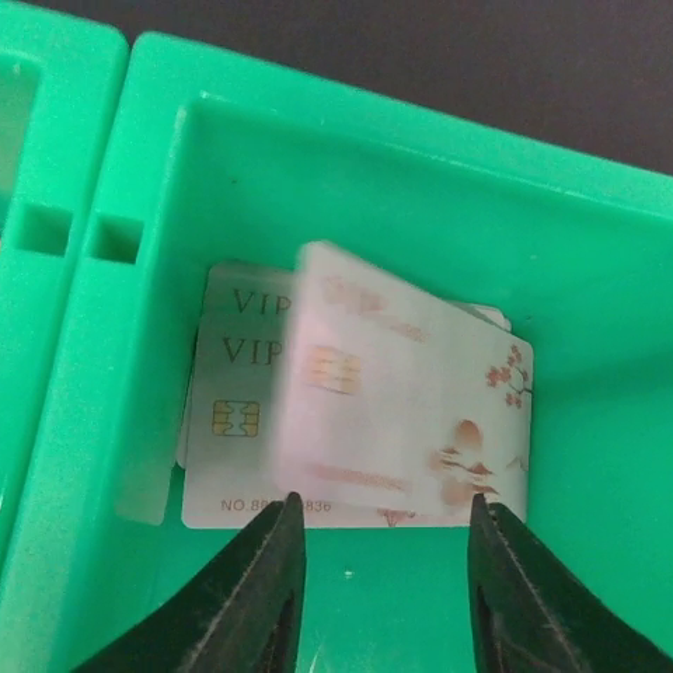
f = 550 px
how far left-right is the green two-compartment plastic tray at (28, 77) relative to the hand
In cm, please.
5.6cm to the left.
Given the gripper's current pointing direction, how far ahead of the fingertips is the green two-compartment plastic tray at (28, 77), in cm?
Approximately 2.0cm.
